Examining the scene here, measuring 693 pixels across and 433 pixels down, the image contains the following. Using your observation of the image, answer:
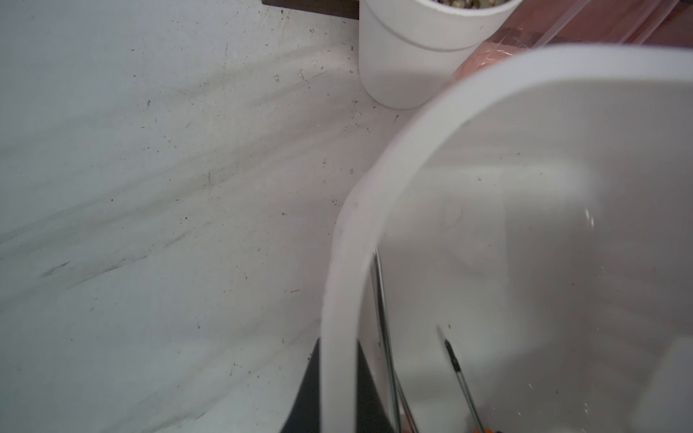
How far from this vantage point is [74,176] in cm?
17.1

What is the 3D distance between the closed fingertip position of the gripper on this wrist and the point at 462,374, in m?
0.090

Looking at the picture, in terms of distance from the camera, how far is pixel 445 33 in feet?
0.410

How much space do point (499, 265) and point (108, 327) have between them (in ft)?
0.777

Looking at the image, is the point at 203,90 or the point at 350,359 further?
the point at 203,90

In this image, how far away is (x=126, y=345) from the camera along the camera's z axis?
15.1 cm

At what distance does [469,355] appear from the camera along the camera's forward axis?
139mm

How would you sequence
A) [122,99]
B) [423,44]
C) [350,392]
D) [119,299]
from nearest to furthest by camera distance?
[350,392] < [423,44] < [119,299] < [122,99]

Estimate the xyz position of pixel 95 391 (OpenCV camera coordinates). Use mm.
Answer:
(-148, 100, 145)

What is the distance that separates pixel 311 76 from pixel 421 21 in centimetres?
10.6

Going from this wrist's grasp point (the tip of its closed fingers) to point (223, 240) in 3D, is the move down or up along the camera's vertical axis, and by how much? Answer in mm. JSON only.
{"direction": "up", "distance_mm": 33}

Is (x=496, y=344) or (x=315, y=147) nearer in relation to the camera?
(x=496, y=344)

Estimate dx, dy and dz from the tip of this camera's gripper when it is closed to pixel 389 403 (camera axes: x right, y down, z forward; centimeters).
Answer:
(2.6, 4.7, 3.7)

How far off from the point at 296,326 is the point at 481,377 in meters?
0.115

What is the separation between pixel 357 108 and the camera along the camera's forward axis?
20.0cm

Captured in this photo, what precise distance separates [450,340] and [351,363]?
0.334ft

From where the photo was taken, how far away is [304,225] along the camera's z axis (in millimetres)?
176

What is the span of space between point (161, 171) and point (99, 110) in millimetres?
69

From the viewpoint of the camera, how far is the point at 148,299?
15.8 centimetres

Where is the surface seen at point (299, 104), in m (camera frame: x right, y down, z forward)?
(-0.035, -0.083, 0.197)

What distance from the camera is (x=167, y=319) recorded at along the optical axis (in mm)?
156

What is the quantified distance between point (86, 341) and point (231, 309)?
8.7 cm

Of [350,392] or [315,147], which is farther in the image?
[315,147]

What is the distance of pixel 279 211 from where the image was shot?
0.580 feet

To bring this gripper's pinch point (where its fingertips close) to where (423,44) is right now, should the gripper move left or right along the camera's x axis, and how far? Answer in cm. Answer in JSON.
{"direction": "right", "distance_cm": 4.4}

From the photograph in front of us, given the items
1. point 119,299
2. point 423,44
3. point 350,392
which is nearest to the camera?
point 350,392

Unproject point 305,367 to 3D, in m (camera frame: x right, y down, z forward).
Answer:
(-0.024, 0.093, 0.156)
